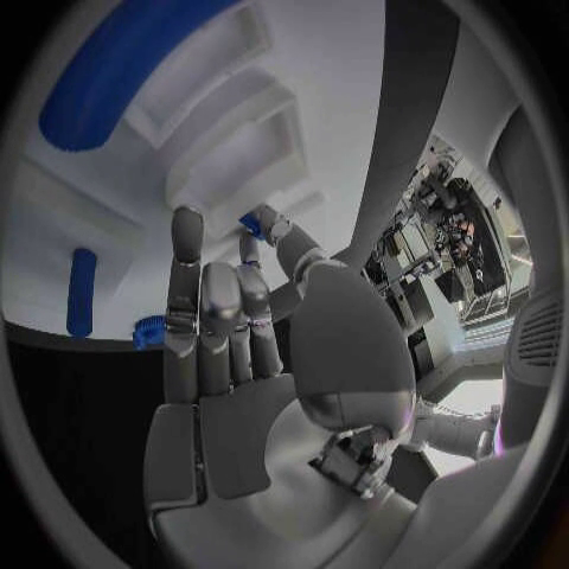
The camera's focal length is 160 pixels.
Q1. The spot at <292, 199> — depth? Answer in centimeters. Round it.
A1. 12 cm

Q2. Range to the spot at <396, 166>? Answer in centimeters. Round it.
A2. 13 cm

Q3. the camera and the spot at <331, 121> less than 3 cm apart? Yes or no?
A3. no

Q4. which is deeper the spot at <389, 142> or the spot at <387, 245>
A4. the spot at <387, 245>

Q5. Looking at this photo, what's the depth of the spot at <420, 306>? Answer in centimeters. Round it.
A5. 91 cm

